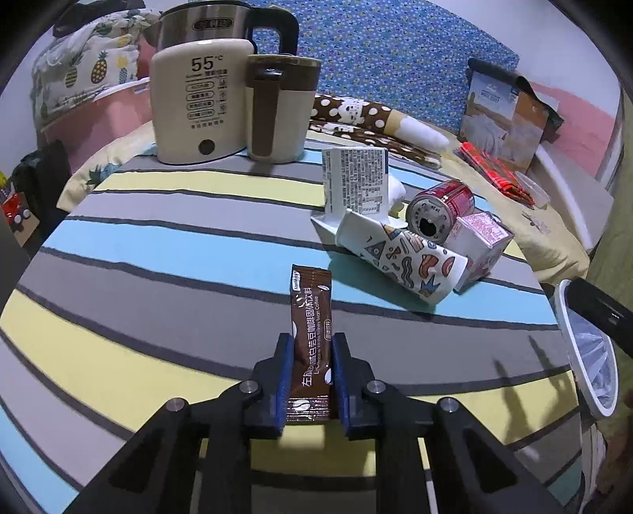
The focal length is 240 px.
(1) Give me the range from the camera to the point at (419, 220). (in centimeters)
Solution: 19.7
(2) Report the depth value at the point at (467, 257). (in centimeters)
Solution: 15.2
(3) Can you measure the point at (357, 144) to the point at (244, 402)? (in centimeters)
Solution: 66.6
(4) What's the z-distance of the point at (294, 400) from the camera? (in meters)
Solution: 0.102
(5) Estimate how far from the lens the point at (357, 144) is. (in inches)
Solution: 22.9
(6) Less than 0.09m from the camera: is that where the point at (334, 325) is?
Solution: no
